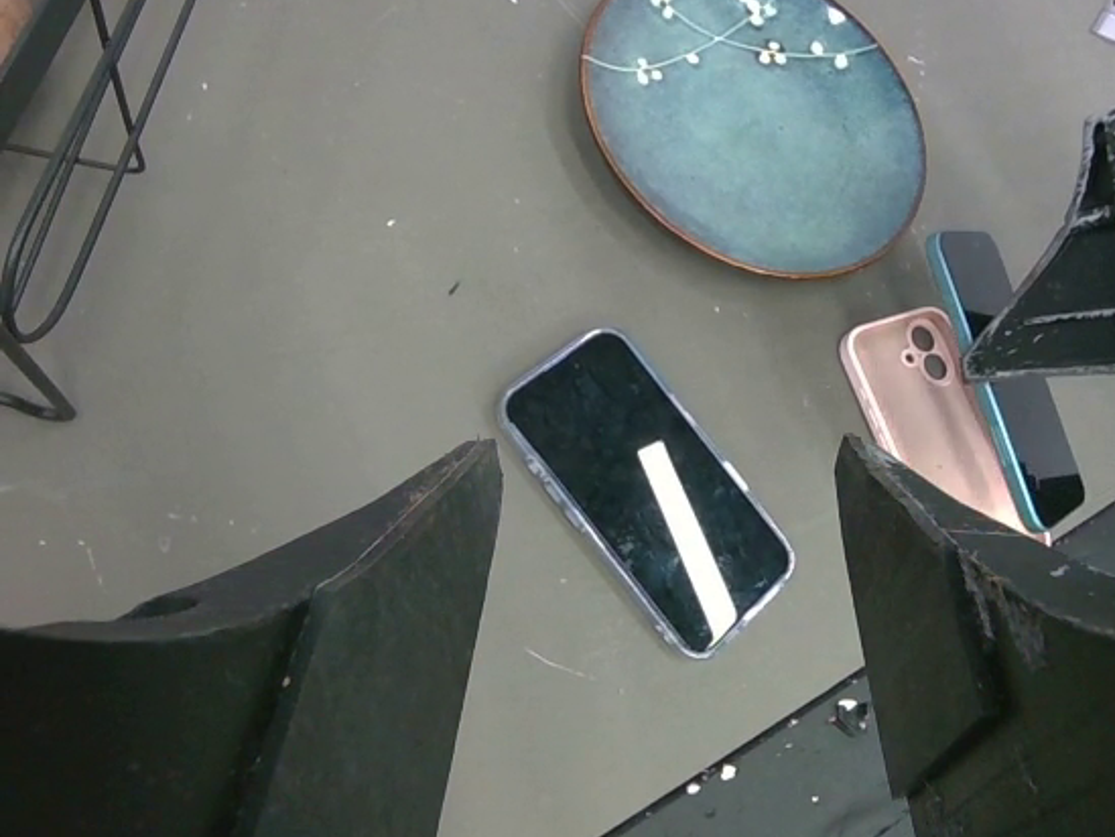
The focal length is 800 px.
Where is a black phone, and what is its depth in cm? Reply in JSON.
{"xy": [612, 445], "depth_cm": 36.5}
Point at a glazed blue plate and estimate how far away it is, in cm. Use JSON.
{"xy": [752, 112], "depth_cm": 46.1}
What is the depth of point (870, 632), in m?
0.125
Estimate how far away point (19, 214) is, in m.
0.321
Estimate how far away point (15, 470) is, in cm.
29.3
